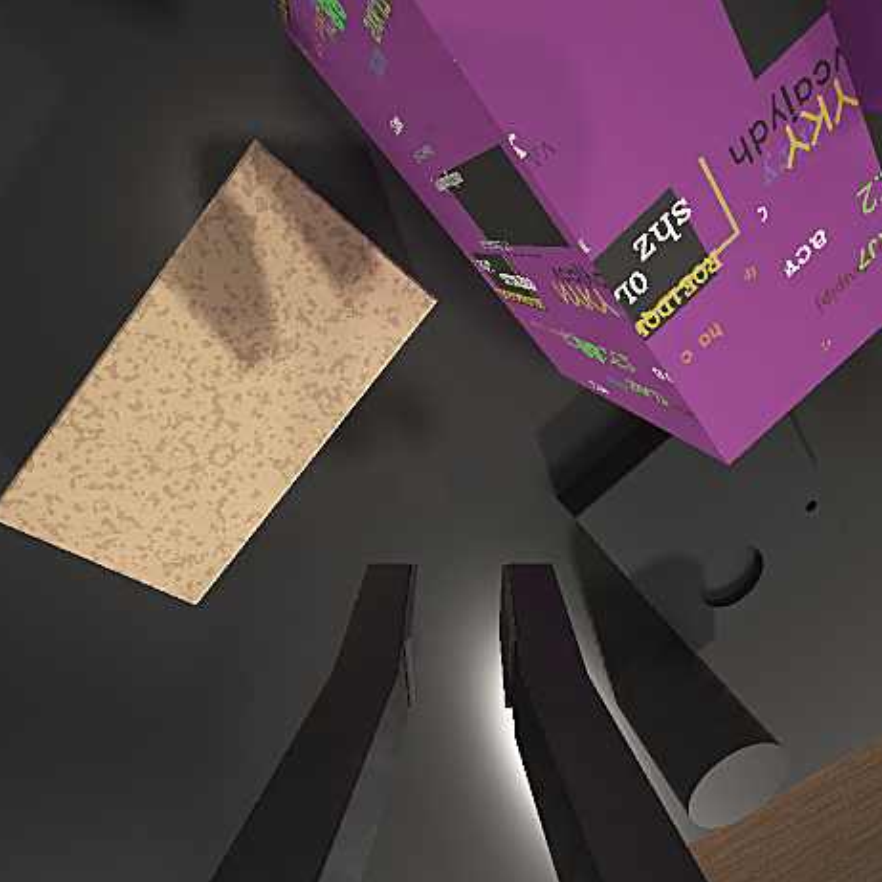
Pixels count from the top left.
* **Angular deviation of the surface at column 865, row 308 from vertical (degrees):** 90
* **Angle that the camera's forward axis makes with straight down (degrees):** 26
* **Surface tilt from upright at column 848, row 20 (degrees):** 25
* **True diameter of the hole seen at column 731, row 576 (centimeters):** 3.0
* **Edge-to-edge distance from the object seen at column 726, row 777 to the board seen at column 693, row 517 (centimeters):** 0.7
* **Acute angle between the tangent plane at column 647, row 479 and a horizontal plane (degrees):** 0
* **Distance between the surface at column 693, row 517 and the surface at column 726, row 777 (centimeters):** 9.7
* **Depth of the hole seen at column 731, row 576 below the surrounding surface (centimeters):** 0.4
